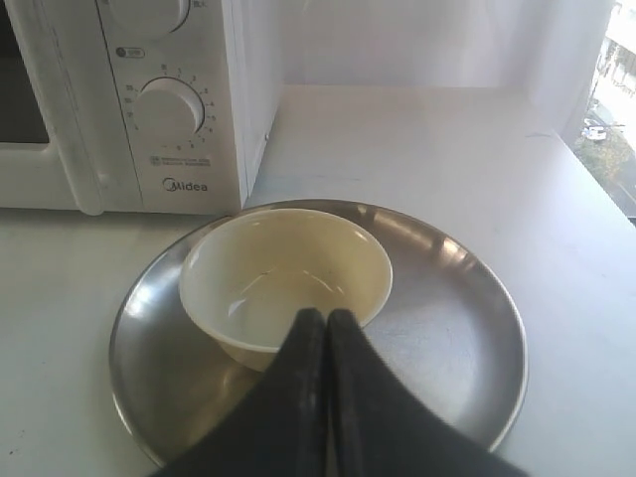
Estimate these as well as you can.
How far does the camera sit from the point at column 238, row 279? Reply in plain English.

That's 34.2 cm.

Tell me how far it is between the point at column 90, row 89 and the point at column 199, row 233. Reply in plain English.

12.9 cm

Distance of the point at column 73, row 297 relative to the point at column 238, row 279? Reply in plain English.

About 12.8 cm.

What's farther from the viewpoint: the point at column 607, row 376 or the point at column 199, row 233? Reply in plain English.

The point at column 199, row 233 is farther.

